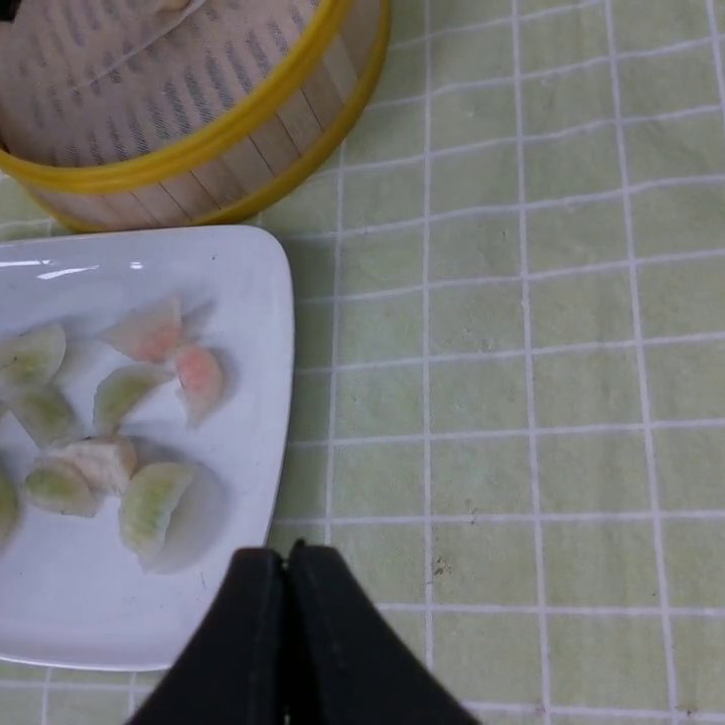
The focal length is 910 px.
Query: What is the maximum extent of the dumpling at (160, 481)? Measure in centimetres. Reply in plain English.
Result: A ruler laid along the dumpling at (160, 481) would read about 5 centimetres.
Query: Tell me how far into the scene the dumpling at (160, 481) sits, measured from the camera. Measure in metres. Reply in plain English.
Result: The dumpling at (160, 481) lies at roughly 0.45 metres from the camera.
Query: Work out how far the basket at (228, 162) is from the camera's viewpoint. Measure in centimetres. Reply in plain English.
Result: The depth of the basket at (228, 162) is 48 centimetres.
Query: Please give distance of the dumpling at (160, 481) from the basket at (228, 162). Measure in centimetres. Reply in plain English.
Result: The direct distance between the dumpling at (160, 481) and the basket at (228, 162) works out to 17 centimetres.
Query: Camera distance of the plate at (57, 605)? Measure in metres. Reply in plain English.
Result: From the viewpoint of this photo, the plate at (57, 605) is 0.47 metres away.
